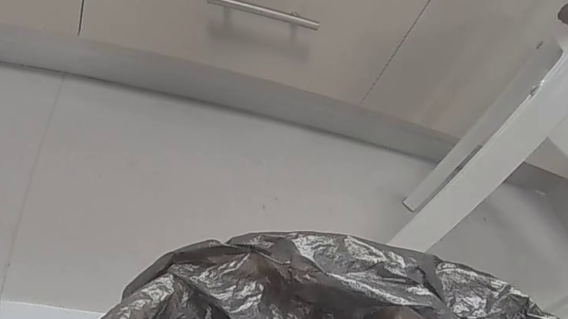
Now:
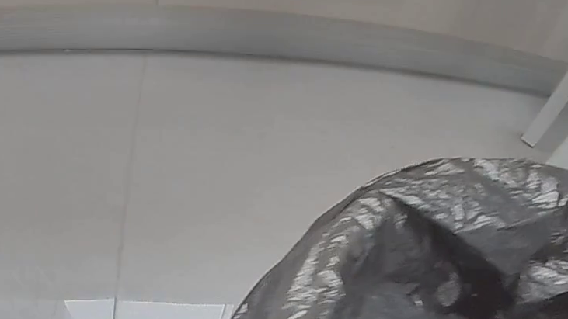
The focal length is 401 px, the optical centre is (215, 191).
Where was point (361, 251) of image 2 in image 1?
[143, 318]
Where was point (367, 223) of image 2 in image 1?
[156, 297]
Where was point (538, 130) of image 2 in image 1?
[421, 194]
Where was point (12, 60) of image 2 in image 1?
out of view
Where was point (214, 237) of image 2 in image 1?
[93, 265]
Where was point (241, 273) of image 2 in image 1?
[112, 300]
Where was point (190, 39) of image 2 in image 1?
[108, 70]
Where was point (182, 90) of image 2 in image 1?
[91, 119]
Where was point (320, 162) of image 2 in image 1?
[204, 206]
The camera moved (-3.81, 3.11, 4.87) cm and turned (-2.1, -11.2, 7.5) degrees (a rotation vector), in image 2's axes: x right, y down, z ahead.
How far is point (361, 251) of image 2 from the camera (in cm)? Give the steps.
Same point in image 1: (143, 318)
Lens distortion: too large to triangulate
Depth by eye: about 12.8 cm
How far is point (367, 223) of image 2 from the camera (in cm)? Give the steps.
Same point in image 1: (156, 297)
Lens distortion: too large to triangulate
Depth by eye: about 13.4 cm
